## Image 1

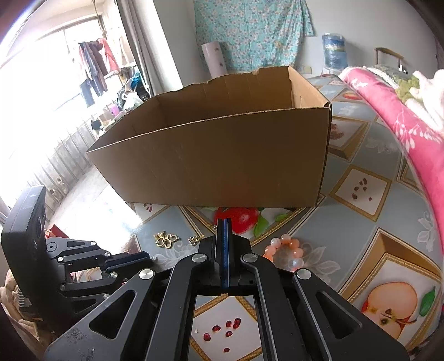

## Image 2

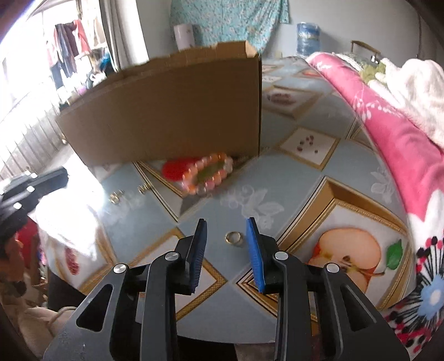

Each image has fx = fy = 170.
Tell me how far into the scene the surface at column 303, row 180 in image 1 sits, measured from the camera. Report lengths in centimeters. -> 14.1 cm
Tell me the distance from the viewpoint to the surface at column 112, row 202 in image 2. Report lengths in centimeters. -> 17.3 cm
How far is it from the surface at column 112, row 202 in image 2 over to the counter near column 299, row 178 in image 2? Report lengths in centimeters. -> 21.5 cm
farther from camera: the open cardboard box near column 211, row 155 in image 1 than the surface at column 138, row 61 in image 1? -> No
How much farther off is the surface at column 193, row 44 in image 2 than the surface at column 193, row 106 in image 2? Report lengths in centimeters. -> 127.9 cm
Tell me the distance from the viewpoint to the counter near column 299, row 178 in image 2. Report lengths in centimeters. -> 16.2 cm
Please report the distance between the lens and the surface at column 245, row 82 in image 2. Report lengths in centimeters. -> 12.3 cm
